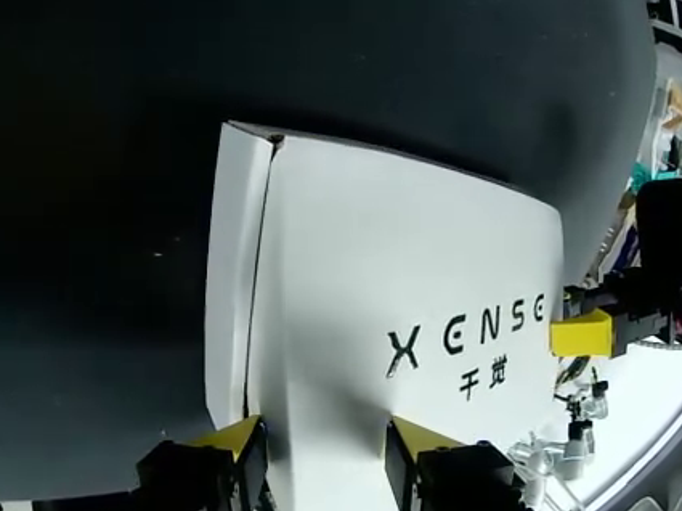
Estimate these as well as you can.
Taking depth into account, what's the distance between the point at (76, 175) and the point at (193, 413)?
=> My estimate is 0.137m.
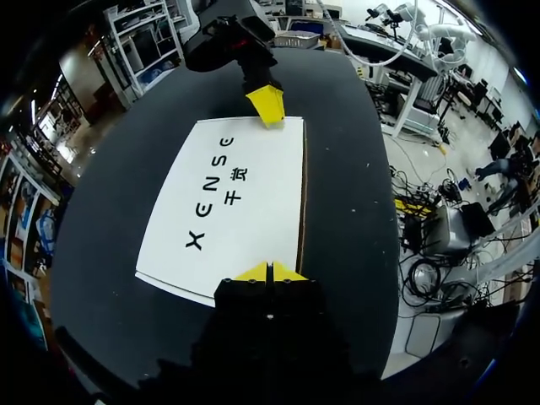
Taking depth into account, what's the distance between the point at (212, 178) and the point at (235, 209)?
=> My estimate is 0.041m.
